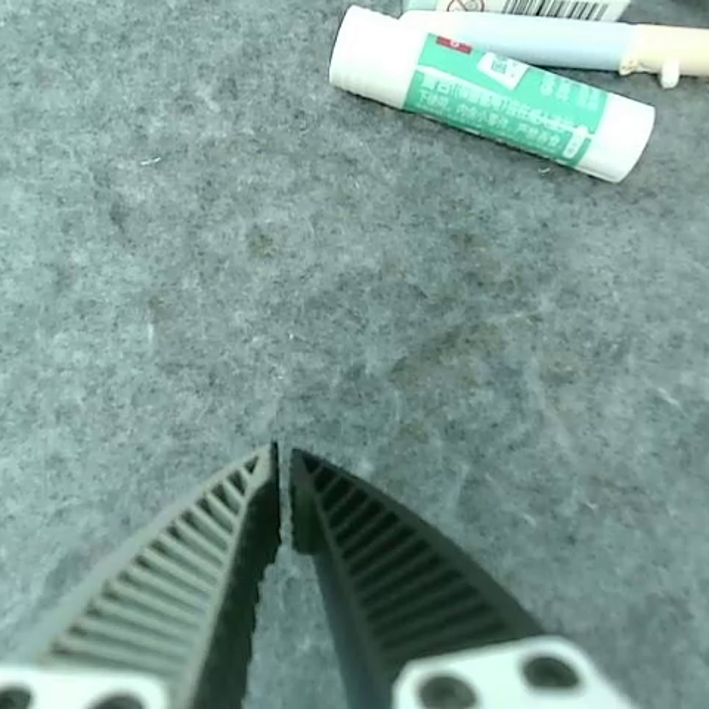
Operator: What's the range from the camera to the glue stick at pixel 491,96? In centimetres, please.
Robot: 16.4 centimetres
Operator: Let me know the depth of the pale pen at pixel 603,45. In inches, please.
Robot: 7.0 inches
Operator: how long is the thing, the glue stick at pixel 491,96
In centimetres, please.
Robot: 8.1 centimetres
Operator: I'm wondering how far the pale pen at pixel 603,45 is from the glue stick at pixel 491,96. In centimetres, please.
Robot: 4.0 centimetres
